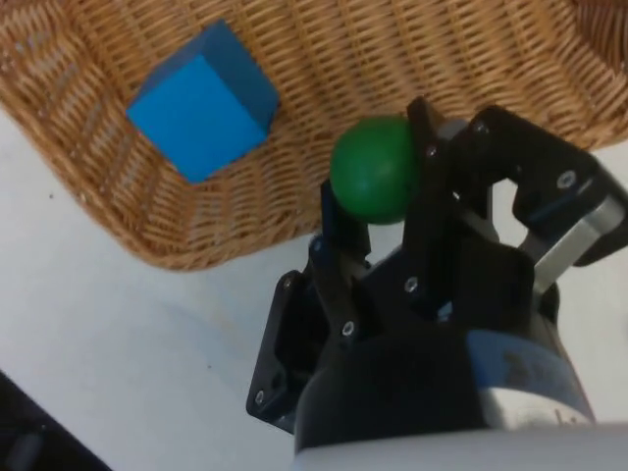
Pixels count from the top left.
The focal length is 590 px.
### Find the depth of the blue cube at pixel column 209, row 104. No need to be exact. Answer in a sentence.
The blue cube at pixel column 209, row 104 sits about 281 millimetres away.

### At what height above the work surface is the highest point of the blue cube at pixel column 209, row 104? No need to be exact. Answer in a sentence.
Its top is 67 millimetres up.

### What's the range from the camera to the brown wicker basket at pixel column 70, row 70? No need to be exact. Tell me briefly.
Maybe 316 millimetres.

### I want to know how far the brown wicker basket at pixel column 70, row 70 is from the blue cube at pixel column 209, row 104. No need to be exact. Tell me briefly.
Roughly 91 millimetres in a straight line.

